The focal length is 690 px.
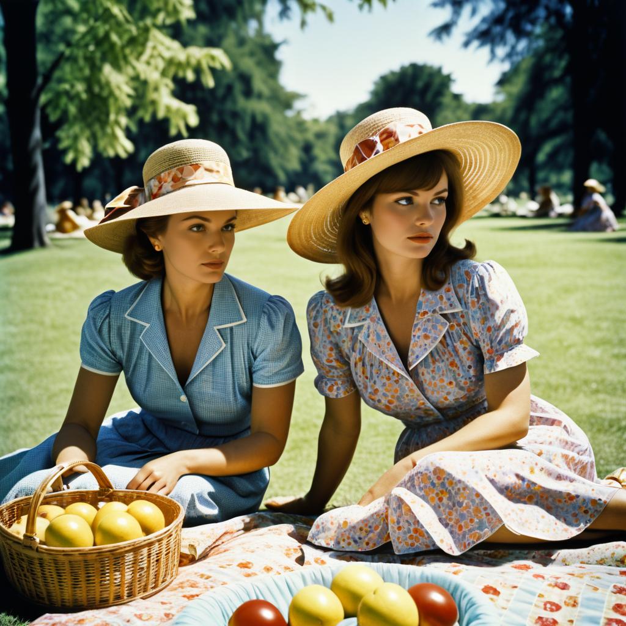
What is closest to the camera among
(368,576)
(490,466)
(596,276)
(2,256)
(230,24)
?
(368,576)

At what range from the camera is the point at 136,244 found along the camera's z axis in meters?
3.27

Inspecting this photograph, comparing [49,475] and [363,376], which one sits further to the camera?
[363,376]

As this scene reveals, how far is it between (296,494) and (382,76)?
65109 mm

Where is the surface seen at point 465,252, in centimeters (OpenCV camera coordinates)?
(69, -27, 313)

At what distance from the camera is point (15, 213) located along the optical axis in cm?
1554

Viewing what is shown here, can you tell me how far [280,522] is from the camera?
3090 mm

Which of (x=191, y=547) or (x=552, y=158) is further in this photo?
(x=552, y=158)

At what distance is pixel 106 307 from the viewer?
3.25 m

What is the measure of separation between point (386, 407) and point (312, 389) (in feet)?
10.3

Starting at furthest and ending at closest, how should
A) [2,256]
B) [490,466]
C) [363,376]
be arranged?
[2,256] > [363,376] > [490,466]

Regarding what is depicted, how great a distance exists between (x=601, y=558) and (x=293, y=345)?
1.49 meters

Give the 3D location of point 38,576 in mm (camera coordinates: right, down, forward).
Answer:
(-900, 862, 2271)

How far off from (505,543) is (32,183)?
1499 centimetres

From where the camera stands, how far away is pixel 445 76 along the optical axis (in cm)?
6078

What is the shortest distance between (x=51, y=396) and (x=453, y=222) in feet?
14.2

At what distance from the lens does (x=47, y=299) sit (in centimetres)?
1050

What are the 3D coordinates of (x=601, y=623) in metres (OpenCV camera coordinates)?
(0.84, 0.91, 2.02)

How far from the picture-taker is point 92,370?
3186 millimetres

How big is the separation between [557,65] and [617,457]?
35751 mm

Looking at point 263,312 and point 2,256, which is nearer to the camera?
point 263,312

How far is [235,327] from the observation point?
123 inches

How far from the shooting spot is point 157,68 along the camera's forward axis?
15195mm
